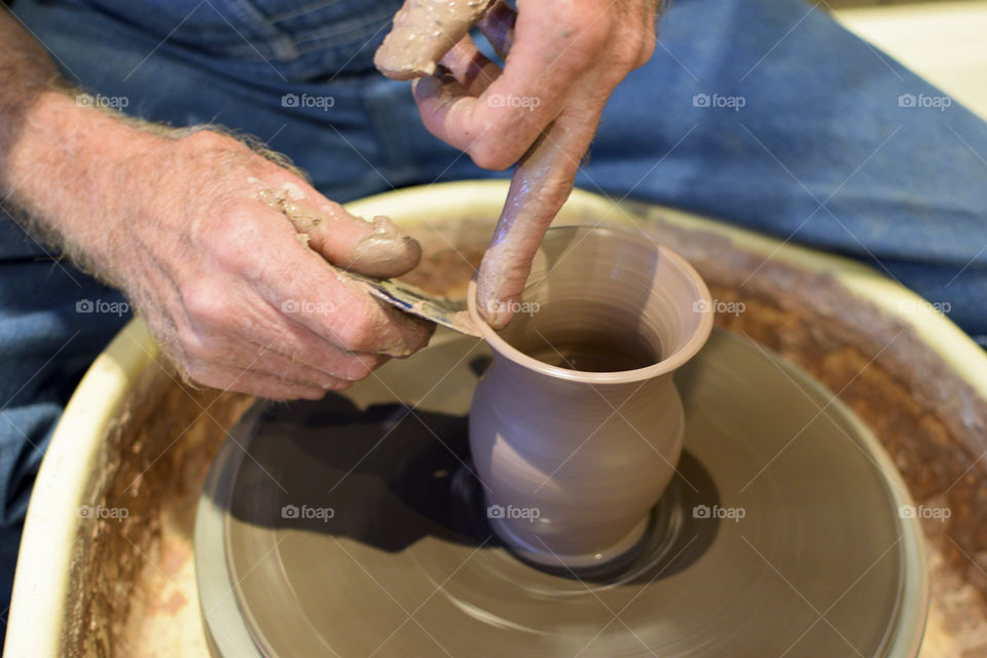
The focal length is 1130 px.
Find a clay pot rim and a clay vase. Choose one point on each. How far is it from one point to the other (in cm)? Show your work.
Clay pot rim: at (618, 374), depth ~ 41.3 cm
Clay vase: at (585, 396), depth ~ 42.4 cm
Gap in the image plane ~ 1.4 cm
Depth gap = 42.4 - 41.3 = 1.1 cm
Distance = sqrt(gap in the image plane**2 + depth gap**2) = sqrt(1.4**2 + 1.1**2) = 1.8 cm
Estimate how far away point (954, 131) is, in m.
0.578
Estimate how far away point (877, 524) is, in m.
0.482
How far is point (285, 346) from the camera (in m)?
0.465
